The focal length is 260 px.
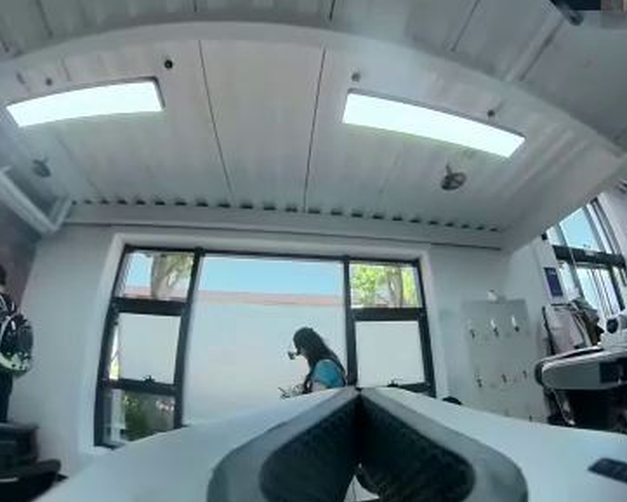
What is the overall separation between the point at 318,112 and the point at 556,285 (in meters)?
3.958

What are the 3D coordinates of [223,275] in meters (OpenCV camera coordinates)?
(-1.009, 0.265, 2.898)

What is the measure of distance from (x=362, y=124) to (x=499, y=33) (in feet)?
3.278

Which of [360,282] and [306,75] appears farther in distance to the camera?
[360,282]

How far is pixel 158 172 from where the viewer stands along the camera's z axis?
7.390ft

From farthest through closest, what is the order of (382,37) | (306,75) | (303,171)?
(303,171) → (306,75) → (382,37)

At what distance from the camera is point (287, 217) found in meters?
2.792

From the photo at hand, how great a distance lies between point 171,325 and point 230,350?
2.240 feet

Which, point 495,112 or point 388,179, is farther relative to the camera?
point 388,179

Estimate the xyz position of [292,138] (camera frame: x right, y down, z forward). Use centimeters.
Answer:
(-16.9, -85.2, 192.0)

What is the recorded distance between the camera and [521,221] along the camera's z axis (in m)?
2.660

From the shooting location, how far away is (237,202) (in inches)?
105.16

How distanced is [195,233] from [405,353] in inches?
102.89

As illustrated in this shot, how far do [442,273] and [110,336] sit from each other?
372.1 cm

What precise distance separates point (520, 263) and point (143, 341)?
4752 millimetres

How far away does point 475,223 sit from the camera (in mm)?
2872

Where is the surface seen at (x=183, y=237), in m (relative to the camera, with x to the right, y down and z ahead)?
(-1.385, -0.152, 2.709)

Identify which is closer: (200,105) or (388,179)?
(200,105)

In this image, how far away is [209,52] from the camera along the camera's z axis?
132.3cm

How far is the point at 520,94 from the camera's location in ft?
3.885

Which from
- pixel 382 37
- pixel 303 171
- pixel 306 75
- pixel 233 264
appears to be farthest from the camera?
pixel 233 264

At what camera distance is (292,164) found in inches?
85.55

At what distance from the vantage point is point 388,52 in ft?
3.695
